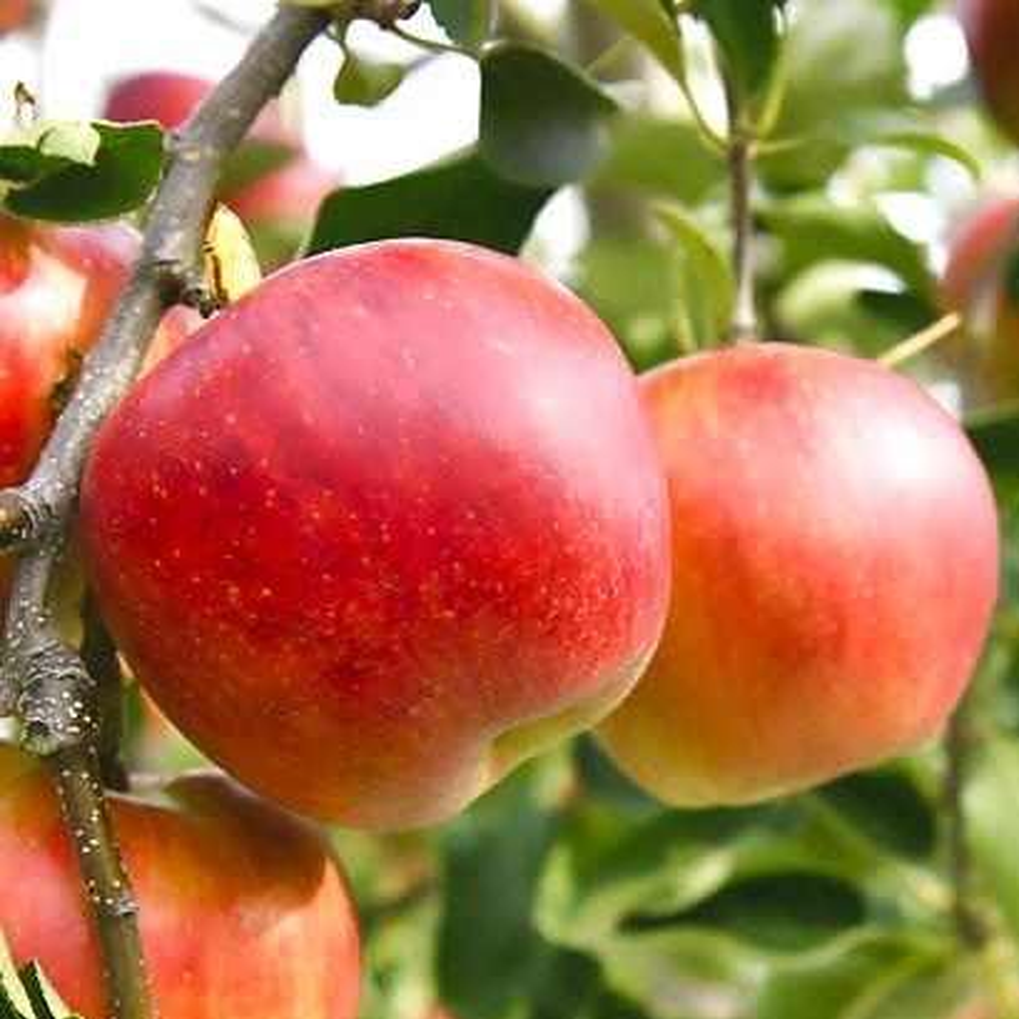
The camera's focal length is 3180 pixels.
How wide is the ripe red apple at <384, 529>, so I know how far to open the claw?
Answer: 8.0 centimetres
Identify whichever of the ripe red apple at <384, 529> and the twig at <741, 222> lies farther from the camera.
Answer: the twig
